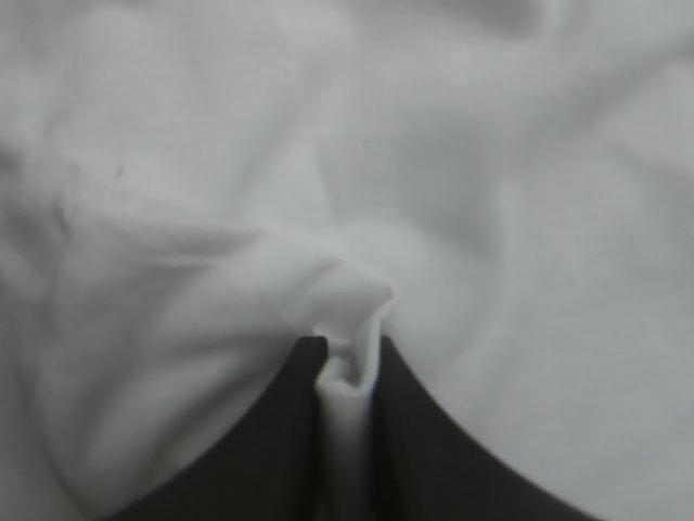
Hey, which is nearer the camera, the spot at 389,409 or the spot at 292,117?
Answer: That's the spot at 389,409.
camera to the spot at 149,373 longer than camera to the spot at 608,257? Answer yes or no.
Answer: no
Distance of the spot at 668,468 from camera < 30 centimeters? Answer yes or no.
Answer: yes
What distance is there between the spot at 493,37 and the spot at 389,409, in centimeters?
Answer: Roughly 9.0 centimeters in a straight line.
